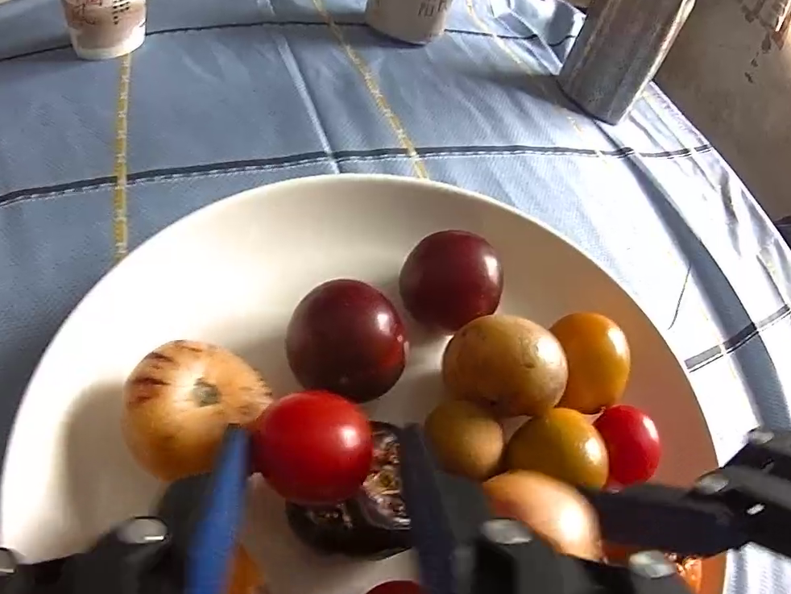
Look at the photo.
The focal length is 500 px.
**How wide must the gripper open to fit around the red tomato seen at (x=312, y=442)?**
About 2.8 cm.

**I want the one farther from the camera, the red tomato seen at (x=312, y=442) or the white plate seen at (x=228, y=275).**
The white plate.

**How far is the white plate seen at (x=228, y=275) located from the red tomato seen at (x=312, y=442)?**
About 8.4 cm.

